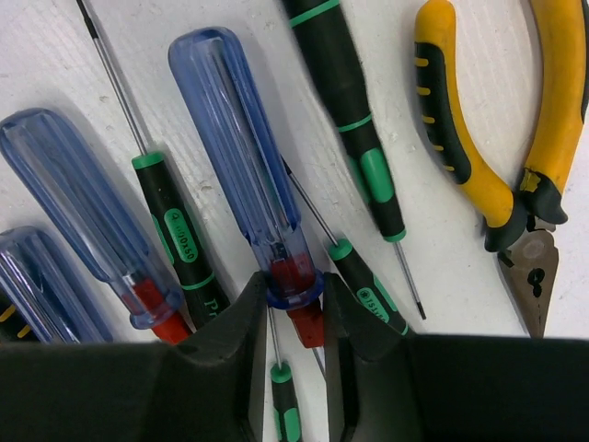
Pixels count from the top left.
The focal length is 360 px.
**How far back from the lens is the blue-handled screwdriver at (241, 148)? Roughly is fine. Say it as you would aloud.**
Four inches.

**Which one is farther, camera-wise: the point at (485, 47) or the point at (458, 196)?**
The point at (458, 196).

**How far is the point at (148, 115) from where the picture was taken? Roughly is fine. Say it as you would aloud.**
Five inches.

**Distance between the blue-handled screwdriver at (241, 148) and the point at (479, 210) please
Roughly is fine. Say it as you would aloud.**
Four inches.

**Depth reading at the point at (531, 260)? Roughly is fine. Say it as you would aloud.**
Six inches.

